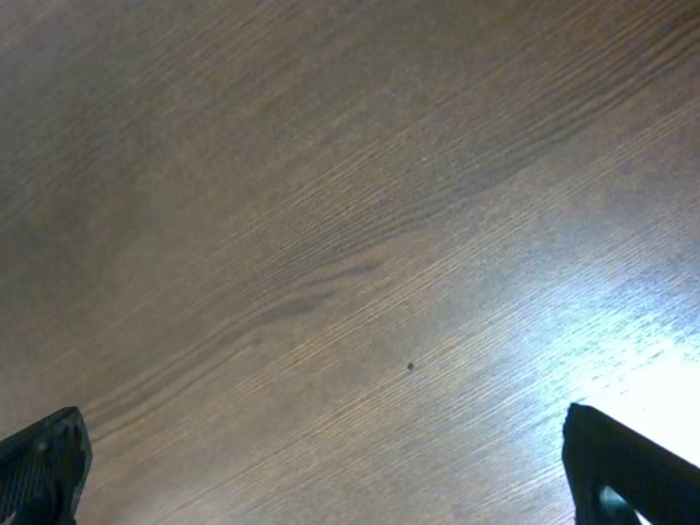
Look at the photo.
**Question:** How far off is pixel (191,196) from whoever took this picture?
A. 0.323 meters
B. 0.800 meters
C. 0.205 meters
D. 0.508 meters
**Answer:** A

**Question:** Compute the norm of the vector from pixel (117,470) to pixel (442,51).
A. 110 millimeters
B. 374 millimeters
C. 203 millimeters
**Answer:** B

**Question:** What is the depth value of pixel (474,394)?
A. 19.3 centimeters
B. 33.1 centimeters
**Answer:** B

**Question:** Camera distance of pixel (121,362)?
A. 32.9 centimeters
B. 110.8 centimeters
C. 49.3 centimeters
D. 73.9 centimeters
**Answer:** A

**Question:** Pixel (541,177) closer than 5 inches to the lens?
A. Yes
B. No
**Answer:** B

